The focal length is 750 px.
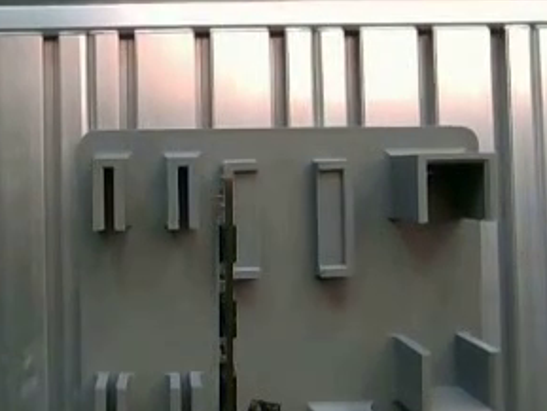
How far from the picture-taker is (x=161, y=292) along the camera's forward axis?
383 mm

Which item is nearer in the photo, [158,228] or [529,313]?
[158,228]

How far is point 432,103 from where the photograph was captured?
410 mm

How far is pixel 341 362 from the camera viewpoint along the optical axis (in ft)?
1.312

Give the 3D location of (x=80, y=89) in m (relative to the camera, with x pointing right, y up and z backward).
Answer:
(-0.100, 0.060, -0.377)

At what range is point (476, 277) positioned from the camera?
16.17 inches

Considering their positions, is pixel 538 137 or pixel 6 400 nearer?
pixel 6 400

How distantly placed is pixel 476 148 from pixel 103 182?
0.194 m

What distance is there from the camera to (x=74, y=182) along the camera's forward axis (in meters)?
0.379

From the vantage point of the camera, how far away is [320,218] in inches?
15.20

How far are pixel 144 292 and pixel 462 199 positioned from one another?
0.167 metres

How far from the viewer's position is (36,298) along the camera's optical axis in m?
0.379

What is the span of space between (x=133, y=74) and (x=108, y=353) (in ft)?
0.471

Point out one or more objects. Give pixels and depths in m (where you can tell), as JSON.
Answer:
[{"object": "grey fixture plate", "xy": [370, 309], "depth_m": 0.401}, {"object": "ram", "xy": [224, 283]}]

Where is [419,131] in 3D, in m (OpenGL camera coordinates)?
(0.075, 0.039, -0.401)

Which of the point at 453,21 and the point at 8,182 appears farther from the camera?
the point at 453,21

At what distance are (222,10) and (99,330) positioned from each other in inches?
6.96

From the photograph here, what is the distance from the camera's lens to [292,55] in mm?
394
